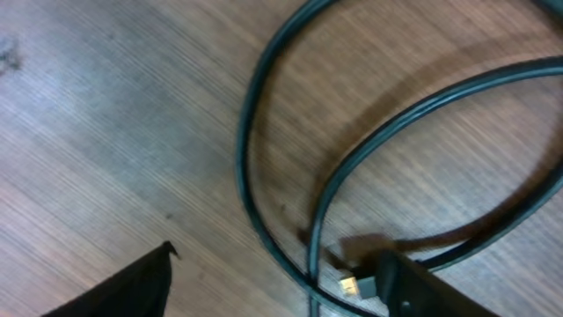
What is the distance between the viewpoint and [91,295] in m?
0.061

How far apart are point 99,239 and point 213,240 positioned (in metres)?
0.065

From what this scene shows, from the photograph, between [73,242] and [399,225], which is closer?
[399,225]

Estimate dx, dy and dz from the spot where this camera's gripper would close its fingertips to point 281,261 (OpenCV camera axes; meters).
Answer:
(0.002, 0.012, 0.035)

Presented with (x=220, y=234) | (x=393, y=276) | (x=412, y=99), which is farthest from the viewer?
(x=220, y=234)

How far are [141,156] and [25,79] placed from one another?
0.208 ft

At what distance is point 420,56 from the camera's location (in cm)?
10.0

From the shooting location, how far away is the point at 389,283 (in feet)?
0.286

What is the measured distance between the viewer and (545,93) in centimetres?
9.7

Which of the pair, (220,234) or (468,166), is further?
(220,234)

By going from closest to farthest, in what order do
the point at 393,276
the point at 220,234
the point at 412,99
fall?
the point at 393,276, the point at 412,99, the point at 220,234

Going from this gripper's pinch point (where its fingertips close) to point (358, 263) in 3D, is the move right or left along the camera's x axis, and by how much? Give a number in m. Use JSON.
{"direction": "right", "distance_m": 0.036}

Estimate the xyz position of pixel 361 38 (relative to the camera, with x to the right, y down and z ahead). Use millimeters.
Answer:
(30, -43, 102)

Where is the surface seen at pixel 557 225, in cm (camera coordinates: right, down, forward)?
(10.8, 2.6, 11.0)

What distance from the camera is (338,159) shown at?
11.6cm

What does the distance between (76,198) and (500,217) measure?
0.195m

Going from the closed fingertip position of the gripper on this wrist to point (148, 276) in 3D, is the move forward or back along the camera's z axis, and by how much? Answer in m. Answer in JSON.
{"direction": "back", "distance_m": 0.018}

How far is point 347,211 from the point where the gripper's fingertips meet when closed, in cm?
4.3

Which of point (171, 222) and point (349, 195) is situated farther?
point (171, 222)

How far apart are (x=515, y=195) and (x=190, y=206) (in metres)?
0.136

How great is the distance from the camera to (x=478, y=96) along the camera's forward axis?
0.331 ft

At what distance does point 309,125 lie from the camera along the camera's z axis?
0.114 metres

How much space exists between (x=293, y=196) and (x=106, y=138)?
9.1cm

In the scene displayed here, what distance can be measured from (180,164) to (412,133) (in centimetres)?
9.8

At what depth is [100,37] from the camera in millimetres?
118

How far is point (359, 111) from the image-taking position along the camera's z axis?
0.109m

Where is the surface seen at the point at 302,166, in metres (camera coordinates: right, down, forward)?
(0.010, 0.004, 0.120)
